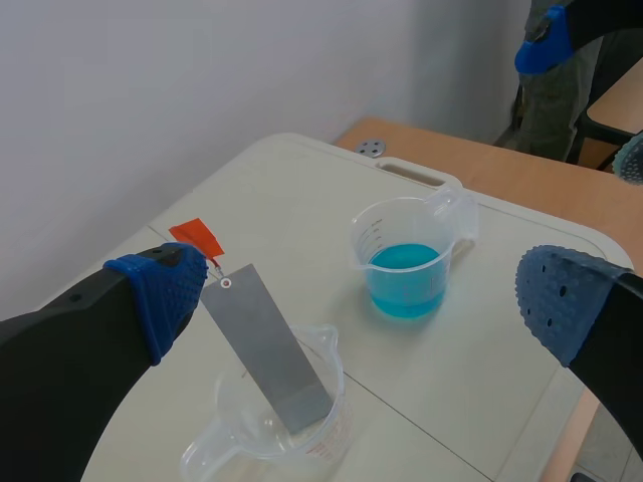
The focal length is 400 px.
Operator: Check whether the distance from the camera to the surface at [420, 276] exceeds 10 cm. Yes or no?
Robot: Yes.
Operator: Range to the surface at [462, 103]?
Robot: Around 151.7 cm.
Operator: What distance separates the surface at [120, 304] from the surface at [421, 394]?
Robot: Around 30.3 cm.
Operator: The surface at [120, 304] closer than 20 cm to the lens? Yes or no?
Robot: Yes.
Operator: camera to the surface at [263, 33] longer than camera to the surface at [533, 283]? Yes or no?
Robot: Yes.
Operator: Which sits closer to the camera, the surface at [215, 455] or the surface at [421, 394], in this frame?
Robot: The surface at [215, 455].
